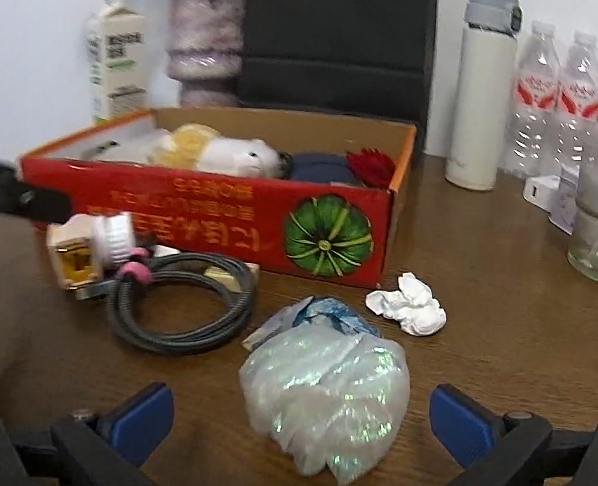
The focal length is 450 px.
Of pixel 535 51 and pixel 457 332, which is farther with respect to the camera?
pixel 535 51

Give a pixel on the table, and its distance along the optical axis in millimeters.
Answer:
[543, 361], 235 millimeters

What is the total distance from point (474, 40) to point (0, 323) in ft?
1.69

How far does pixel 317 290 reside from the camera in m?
0.29

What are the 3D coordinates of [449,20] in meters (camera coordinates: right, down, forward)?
(0.211, -0.322, 0.557)

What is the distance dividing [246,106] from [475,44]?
322mm

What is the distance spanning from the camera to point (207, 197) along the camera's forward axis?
11.75 inches

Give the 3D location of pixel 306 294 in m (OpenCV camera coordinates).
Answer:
(0.005, 0.033, 0.291)

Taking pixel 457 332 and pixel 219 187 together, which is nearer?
pixel 457 332

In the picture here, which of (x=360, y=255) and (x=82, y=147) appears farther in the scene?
(x=82, y=147)

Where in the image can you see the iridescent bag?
[332,391]

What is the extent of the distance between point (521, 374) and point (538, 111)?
1.406 feet

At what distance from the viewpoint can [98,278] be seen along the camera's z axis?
0.938 feet

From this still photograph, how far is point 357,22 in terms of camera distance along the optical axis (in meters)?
0.51

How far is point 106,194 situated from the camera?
1.069 ft

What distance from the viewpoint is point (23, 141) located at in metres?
1.02

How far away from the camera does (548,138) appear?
0.53m

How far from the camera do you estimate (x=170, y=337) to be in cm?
23.0
